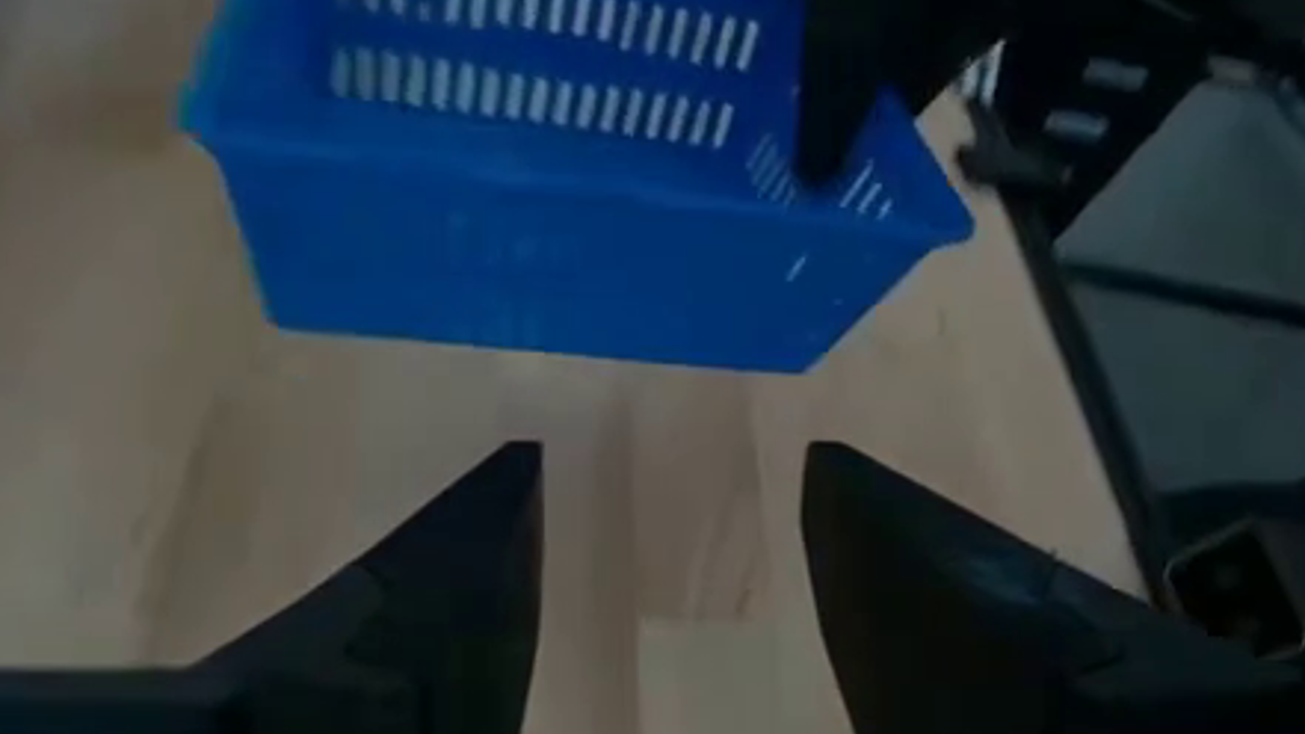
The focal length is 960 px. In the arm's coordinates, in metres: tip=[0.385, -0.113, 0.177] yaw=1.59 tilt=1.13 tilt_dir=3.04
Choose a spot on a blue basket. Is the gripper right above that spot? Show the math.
Blue basket: at (489, 108)
Where the gripper would land: below the image
Error right in the image ≈ -0.026 m
Error up in the image ≈ 0.164 m
Image right, in the arm's axes = (cos(yaw), sin(yaw)) = (cos(1.59), sin(1.59)) = (-0.019, 1.000)
Image up, in the arm's axes = (-sin(yaw), cos(yaw)) = (-1.000, -0.019)
Move = error right × image right + error up × image up = -0.026 × (-0.019, 1.000) + 0.164 × (-1.000, -0.019) = (-0.164, -0.029) m
Goal = tip + move = (0.385, -0.113) + (-0.164, -0.029) = (0.221, -0.142) m
Distance to move = √((-0.164)² + (-0.029)²) = 0.167 m
Lined up (within 0.02 m)? 0.167 ≥ 0.02, so no
